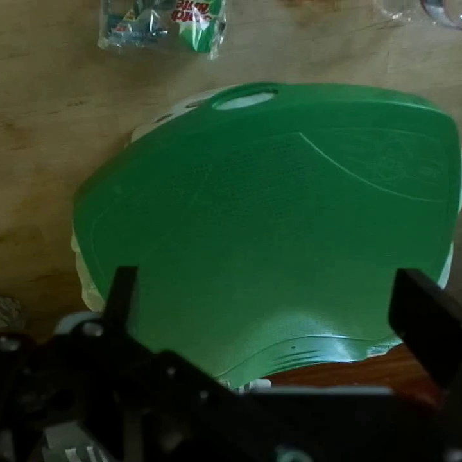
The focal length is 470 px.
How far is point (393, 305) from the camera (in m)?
0.159
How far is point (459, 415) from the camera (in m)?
0.079
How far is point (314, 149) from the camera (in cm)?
27.2
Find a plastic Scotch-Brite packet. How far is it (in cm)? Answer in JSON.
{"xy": [158, 24], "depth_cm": 44.3}
